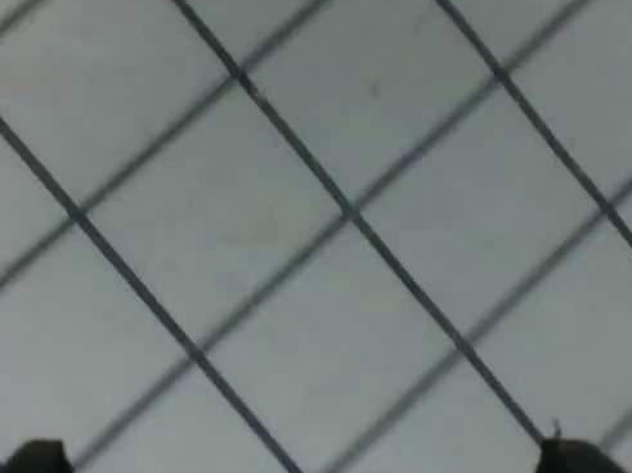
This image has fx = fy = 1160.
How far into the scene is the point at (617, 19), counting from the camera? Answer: 279 millimetres
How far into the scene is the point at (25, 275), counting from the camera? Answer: 251 millimetres
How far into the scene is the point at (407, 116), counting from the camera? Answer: 269 millimetres
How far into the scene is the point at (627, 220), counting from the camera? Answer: 280 millimetres
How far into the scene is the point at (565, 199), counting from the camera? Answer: 277 millimetres
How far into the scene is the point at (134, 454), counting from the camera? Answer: 255 millimetres
